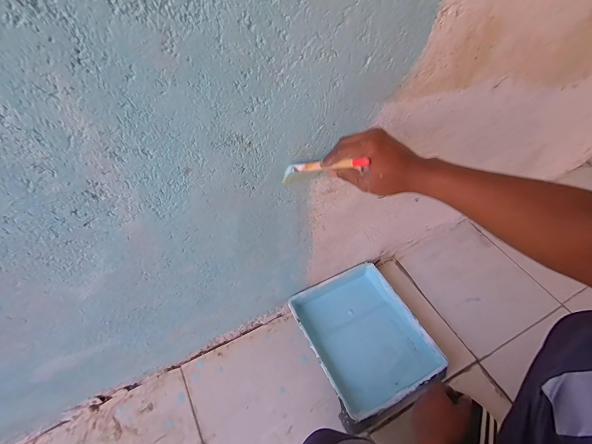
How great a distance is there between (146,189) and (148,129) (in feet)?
0.309

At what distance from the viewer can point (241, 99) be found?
0.434 metres

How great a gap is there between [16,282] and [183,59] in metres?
0.397

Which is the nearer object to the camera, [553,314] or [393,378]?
[393,378]

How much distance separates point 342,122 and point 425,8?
19.2 cm

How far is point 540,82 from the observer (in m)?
0.803

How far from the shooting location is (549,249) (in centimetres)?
37.9

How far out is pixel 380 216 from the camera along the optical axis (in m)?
0.869

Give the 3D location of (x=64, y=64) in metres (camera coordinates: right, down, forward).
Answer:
(-0.227, -0.155, 0.320)

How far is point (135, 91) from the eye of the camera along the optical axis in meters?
0.366

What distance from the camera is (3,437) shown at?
0.712 meters

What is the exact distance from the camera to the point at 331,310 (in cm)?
95.2

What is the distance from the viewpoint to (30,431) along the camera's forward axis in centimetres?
74.3

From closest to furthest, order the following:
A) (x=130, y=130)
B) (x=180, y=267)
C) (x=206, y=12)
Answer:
(x=206, y=12) → (x=130, y=130) → (x=180, y=267)

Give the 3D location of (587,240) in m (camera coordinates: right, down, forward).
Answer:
(0.318, 0.020, 0.354)

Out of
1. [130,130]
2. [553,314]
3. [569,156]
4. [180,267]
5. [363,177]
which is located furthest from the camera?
[569,156]

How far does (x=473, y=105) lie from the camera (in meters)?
0.697

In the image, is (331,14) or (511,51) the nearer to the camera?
(331,14)

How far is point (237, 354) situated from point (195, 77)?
730 mm

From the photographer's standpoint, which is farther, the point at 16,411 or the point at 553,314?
the point at 553,314

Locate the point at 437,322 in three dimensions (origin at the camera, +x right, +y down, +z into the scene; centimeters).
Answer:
(41.3, 29.5, 95.3)

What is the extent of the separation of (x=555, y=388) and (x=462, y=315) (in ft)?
1.617

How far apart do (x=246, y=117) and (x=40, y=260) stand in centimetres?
35.2
